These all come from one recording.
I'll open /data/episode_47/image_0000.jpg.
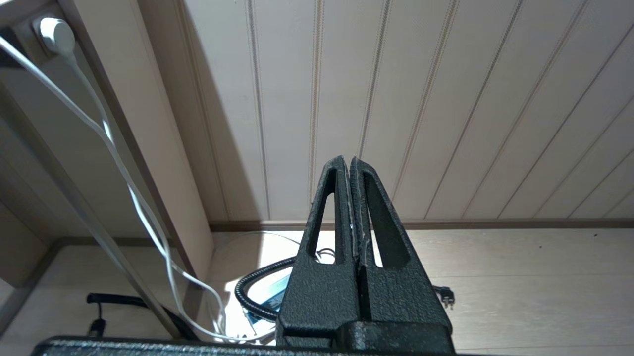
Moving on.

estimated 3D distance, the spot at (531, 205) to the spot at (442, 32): 59 cm.
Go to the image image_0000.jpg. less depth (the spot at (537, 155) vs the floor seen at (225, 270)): The spot at (537, 155).
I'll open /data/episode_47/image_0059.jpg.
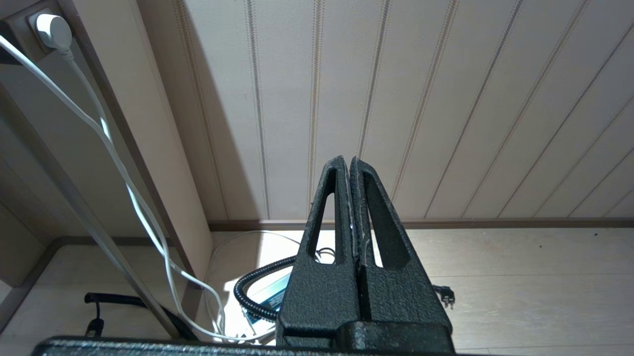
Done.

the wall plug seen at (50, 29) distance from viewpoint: 34 cm.
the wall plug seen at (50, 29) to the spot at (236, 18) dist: 29 cm.
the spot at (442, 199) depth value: 86 cm.
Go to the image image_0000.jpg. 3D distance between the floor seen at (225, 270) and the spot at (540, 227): 94 cm.
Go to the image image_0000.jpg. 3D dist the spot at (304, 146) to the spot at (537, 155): 54 cm.
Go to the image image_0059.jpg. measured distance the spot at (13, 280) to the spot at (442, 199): 115 cm.
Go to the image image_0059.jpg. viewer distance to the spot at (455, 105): 65 cm.
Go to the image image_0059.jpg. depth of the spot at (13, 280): 82 cm.
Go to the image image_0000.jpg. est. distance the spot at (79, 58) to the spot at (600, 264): 125 cm.
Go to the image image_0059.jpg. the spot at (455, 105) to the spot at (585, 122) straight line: 29 cm.
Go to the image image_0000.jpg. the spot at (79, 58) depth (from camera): 38 cm.
